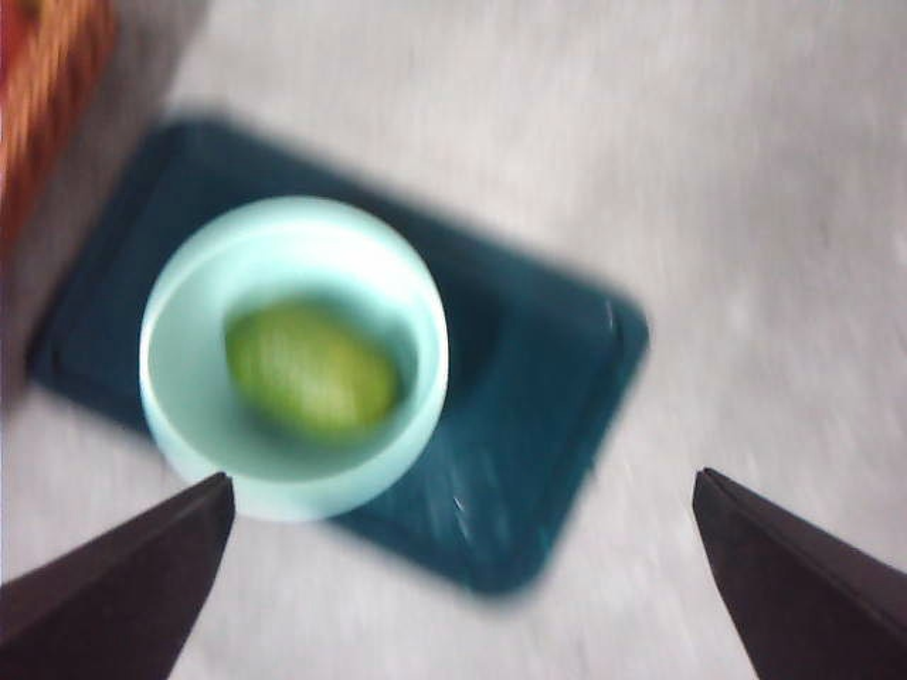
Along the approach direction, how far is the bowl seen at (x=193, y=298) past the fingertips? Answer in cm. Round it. 14
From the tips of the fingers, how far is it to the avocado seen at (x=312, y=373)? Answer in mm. 146
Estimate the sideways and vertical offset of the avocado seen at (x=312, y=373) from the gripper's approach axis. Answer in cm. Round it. left by 6; down by 3
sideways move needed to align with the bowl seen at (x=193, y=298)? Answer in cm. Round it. left by 11
